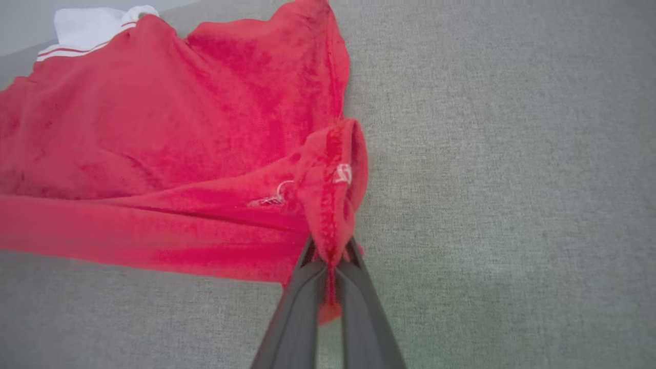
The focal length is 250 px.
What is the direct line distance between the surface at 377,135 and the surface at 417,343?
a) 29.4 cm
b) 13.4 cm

b)

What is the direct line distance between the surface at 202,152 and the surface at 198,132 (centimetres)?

1.9 cm.

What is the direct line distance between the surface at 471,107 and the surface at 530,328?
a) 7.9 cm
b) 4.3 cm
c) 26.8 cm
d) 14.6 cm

d)

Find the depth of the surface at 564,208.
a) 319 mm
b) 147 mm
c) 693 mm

b)

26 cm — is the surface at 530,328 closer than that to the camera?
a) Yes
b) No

a)

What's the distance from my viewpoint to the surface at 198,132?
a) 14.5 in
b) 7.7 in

b)

